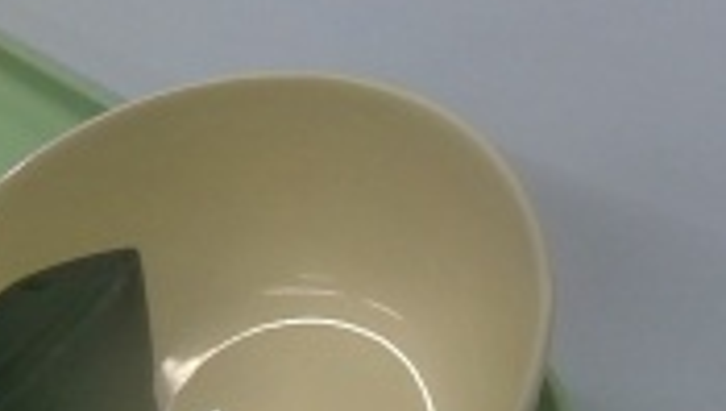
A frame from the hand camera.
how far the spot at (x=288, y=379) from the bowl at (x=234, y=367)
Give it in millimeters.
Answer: 15 millimetres
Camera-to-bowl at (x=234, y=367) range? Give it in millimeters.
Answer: 225 millimetres
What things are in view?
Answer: A bowl, a green flat object, a dark gripper-like piece
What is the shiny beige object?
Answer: A bowl
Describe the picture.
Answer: A glossy beige bowl sits over something green on a pale blue-grey surface, with a dark piece reaching into it from the left.
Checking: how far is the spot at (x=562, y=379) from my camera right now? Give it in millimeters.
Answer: 207 millimetres
